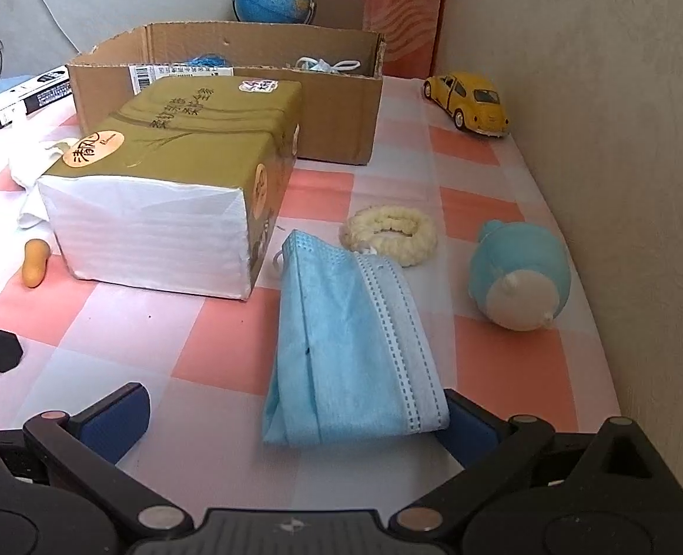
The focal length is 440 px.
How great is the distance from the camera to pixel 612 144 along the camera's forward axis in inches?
8.38

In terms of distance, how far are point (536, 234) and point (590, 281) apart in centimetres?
8.1

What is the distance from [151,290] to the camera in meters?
0.189

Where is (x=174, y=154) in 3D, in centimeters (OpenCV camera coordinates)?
(-6.6, -5.0, 16.3)

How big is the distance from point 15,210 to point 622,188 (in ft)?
1.213

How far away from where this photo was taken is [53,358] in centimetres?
15.3

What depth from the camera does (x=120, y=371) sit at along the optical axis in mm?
154

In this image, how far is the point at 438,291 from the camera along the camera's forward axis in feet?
0.675

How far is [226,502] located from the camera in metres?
0.123

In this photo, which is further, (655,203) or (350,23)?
(350,23)

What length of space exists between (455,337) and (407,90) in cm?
33.3

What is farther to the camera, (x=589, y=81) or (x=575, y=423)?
(x=589, y=81)

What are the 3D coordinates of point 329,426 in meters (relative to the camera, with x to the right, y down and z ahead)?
(-0.003, 0.044, 0.126)

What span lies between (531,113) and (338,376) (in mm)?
311

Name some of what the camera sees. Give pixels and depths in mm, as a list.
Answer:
- teal squishy toy (518,274): 167 mm
- open cardboard box (336,121): 269 mm
- black-and-white carton (24,97): 345 mm
- yellow toy car (469,104): 355 mm
- orange earplug (34,263): 179 mm
- gold tissue pack (184,181): 151 mm

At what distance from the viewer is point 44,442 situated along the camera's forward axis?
0.213ft

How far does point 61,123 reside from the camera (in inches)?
13.22

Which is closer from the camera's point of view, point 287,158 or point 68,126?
point 287,158
